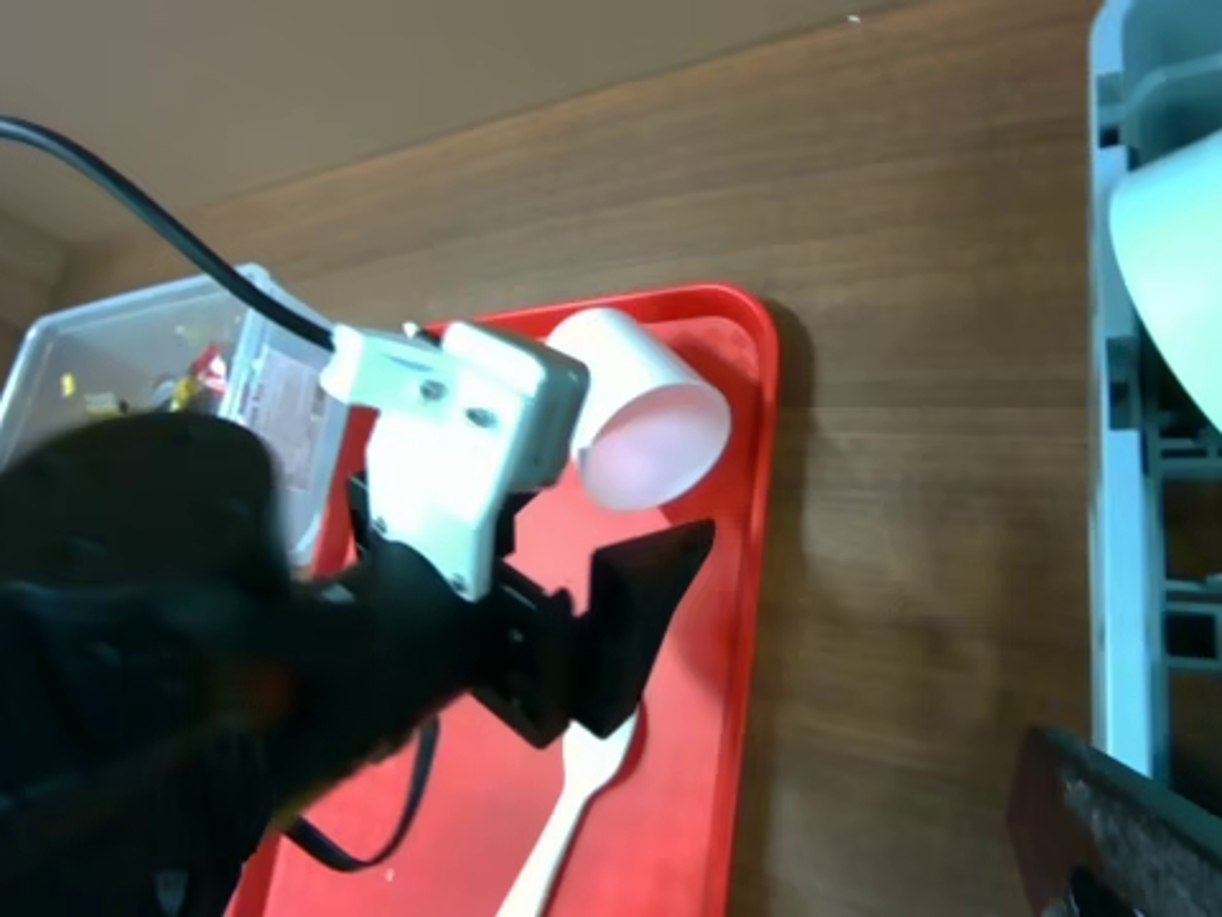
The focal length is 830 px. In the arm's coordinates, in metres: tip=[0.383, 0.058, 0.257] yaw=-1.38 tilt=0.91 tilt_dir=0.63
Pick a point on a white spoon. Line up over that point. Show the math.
White spoon: at (581, 762)
Where the gripper would land: (964, 775)
Error right in the image ~ -0.169 m
Error up in the image ~ 0.005 m
Image right, in the arm's axes = (cos(yaw), sin(yaw)) = (cos(-1.38), sin(-1.38)) = (0.190, -0.982)
Image up, in the arm's axes = (-sin(yaw), cos(yaw)) = (0.982, 0.190)
Move = error right * image right + error up * image up = -0.169 * (0.190, -0.982) + 0.005 * (0.982, 0.190) = (-0.027, 0.167) m
New position = tip + move = (0.383, 0.058) + (-0.027, 0.167) = (0.356, 0.225) m
Length of the move = sqrt((-0.027)**2 + 0.167**2) = 0.169 m
Already lined up (within 0.02 m)? 0.169 >= 0.02, so no
